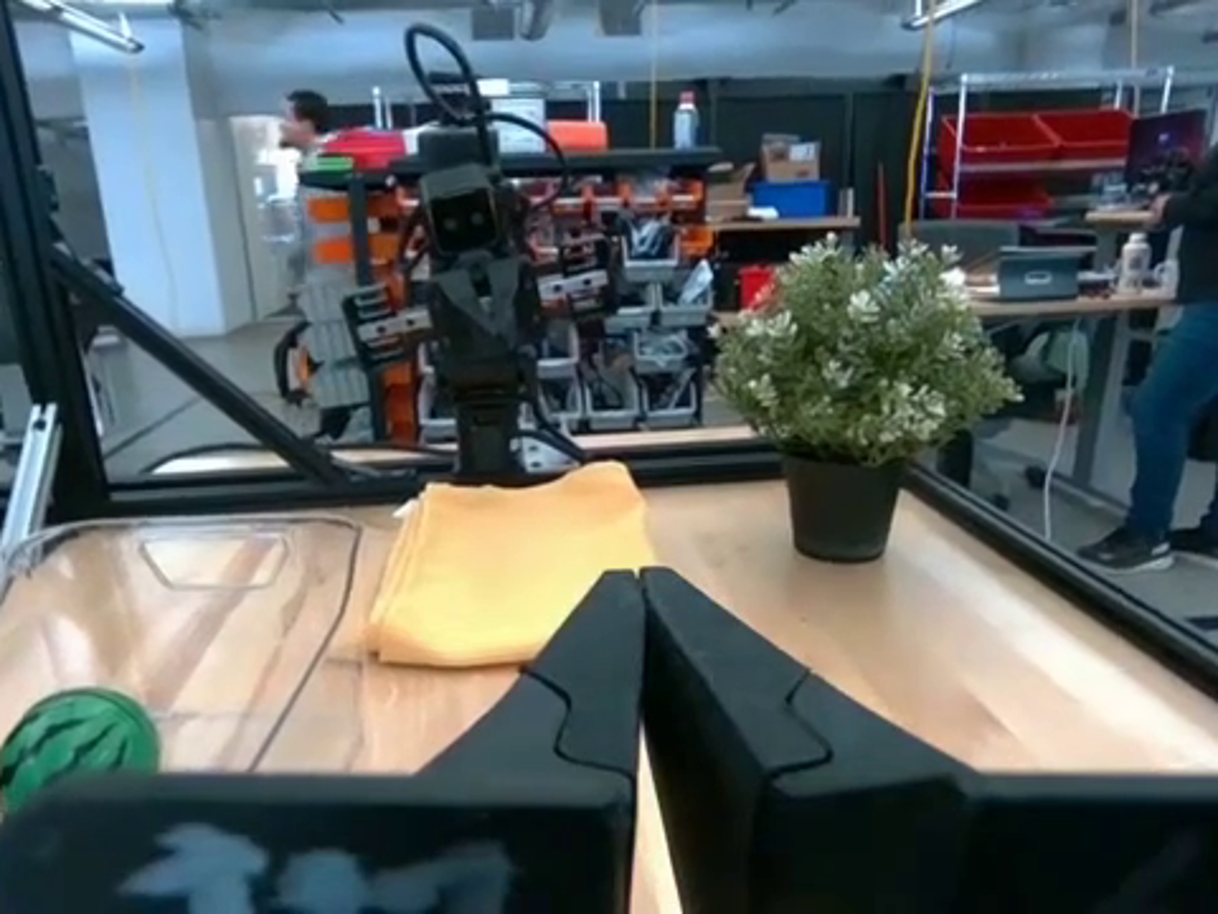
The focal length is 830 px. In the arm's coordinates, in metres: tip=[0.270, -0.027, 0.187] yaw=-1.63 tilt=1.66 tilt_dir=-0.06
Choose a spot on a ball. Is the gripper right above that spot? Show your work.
Ball: pixel (85, 732)
Spot straight below the gripper: below the picture
Gap right in the picture ≈ -0.202 m
Gap up in the picture ≈ 0.181 m
Picture right, in the arm's axes = (cos(yaw), sin(yaw)) = (cos(-1.63), sin(-1.63)) = (-0.059, -0.998)
Picture up, in the arm's axes = (-sin(yaw), cos(yaw)) = (0.998, -0.059)
Move = gap right · picture right + gap up · picture up = -0.202 · (-0.059, -0.998) + 0.181 · (0.998, -0.059) = (0.193, 0.191) m
Goal = tip + move = (0.270, -0.027) + (0.193, 0.191) = (0.463, 0.164) m
Distance to move = √(0.193² + 0.191²) = 0.272 m
Lined up (within 0.02 m)? 0.272 ≥ 0.02, so no
